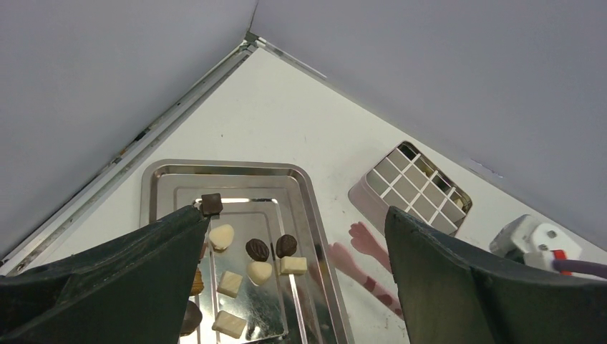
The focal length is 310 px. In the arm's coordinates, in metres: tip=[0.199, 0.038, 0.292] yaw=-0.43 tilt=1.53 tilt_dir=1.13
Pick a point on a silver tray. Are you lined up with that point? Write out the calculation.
Silver tray: at (291, 309)
Where the gripper would land if it went straight down: (207, 324)
Error right in the picture ≈ 0.105 m
Error up in the picture ≈ 0.027 m
Picture right, in the arm's axes = (cos(yaw), sin(yaw)) = (cos(-0.43), sin(-0.43)) = (0.909, -0.417)
Picture up, in the arm's axes = (-sin(yaw), cos(yaw)) = (0.417, 0.909)
Move = error right · picture right + error up · picture up = 0.105 · (0.909, -0.417) + 0.027 · (0.417, 0.909) = (0.107, -0.019) m
Goal = tip + move = (0.199, 0.038) + (0.107, -0.019) = (0.306, 0.019) m
Length of the move = √(0.107² + (-0.019)²) = 0.109 m
Lined up (within 0.02 m)? 0.109 ≥ 0.02, so no
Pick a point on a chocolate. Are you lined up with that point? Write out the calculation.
Chocolate: at (255, 247)
Where the gripper would land if it went straight down: (207, 324)
Error right in the picture ≈ 0.045 m
Error up in the picture ≈ 0.100 m
Picture right, in the arm's axes = (cos(yaw), sin(yaw)) = (cos(-0.43), sin(-0.43)) = (0.909, -0.417)
Picture up, in the arm's axes = (-sin(yaw), cos(yaw)) = (0.417, 0.909)
Move = error right · picture right + error up · picture up = 0.045 · (0.909, -0.417) + 0.100 · (0.417, 0.909) = (0.083, 0.072) m
Goal = tip + move = (0.199, 0.038) + (0.083, 0.072) = (0.282, 0.110) m
Length of the move = √(0.083² + 0.072²) = 0.110 m
Lined up (within 0.02 m)? 0.110 ≥ 0.02, so no
